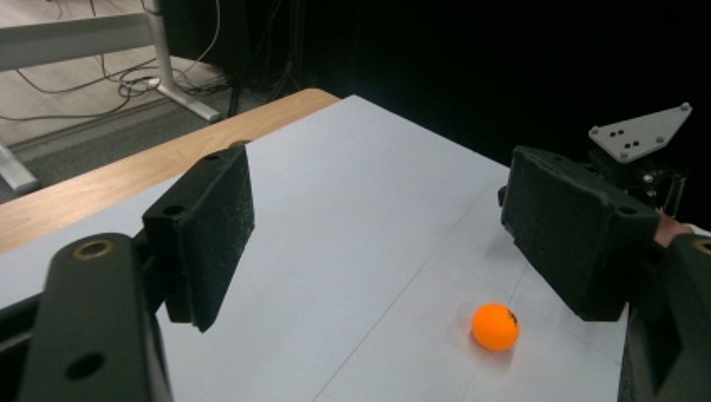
**is the camera less than 0.7 m away from the spot at pixel (x=297, y=20)
Write 1 for yes and 0 for no.**
0

**Please report the distance between the lens and the spot at pixel (x=193, y=263). [meters]**
0.08 m.

**Estimate depth: the spot at pixel (x=39, y=82). [meters]**
1.86 m.

